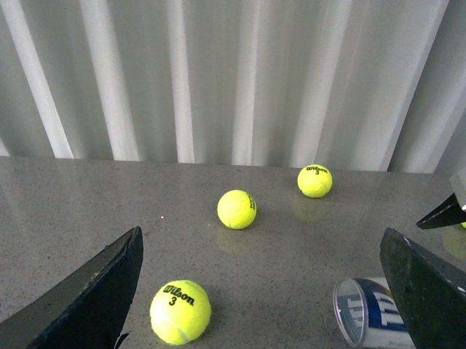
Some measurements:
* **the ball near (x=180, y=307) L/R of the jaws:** left
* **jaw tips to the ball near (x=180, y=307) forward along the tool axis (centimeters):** 11.9
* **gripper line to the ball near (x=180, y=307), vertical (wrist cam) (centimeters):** down by 20.1
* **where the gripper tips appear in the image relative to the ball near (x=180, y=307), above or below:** above
